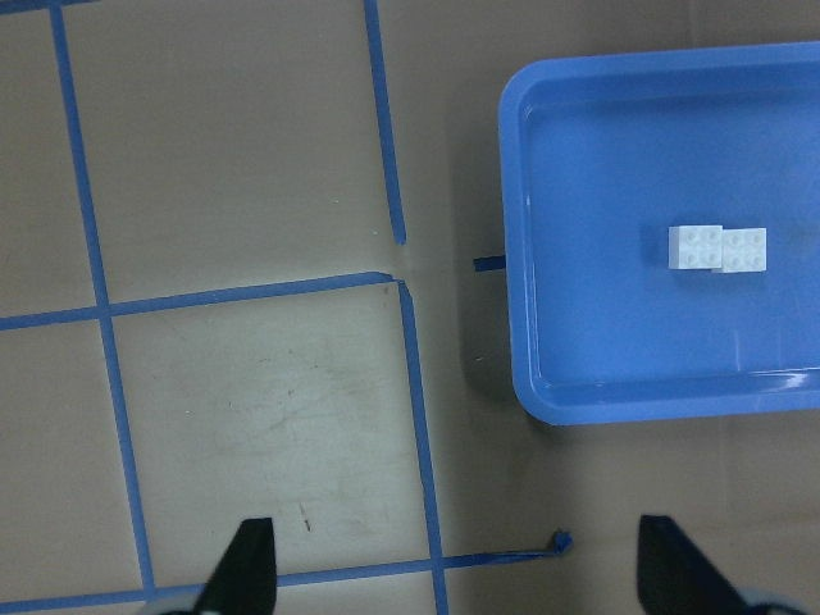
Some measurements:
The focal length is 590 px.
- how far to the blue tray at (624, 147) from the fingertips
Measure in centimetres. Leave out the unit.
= 37.6
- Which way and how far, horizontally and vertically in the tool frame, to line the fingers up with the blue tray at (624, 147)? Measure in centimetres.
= right: 15.0 and up: 15.0
